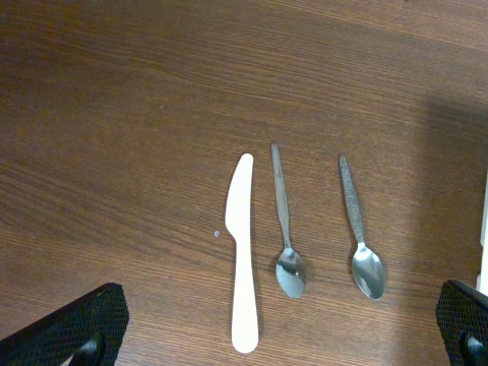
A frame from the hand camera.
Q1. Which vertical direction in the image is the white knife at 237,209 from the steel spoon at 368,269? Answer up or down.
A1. up

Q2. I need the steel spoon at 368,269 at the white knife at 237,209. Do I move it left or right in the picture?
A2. left

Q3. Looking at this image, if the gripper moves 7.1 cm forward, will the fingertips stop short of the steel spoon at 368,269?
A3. Yes.

